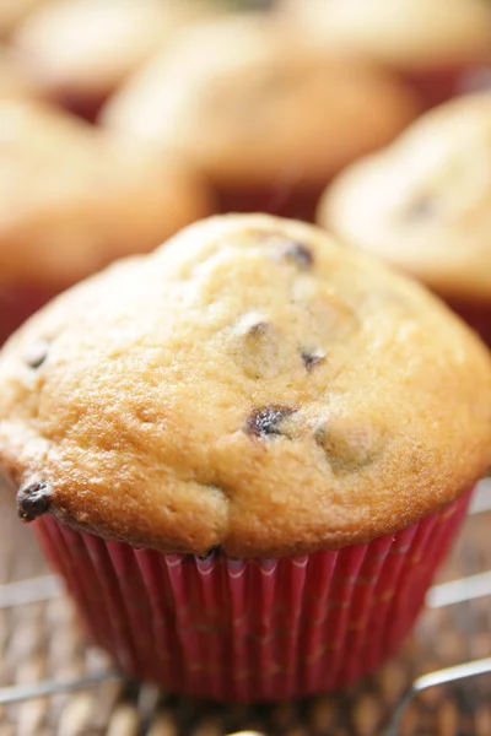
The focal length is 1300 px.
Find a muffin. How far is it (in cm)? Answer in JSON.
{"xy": [262, 112], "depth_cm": 35.0}
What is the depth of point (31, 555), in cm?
26.9
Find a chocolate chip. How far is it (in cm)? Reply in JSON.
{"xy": [268, 420], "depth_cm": 19.9}
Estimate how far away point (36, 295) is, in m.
0.285
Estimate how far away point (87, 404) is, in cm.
20.3
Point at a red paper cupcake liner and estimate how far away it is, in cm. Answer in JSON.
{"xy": [252, 610], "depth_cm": 20.7}
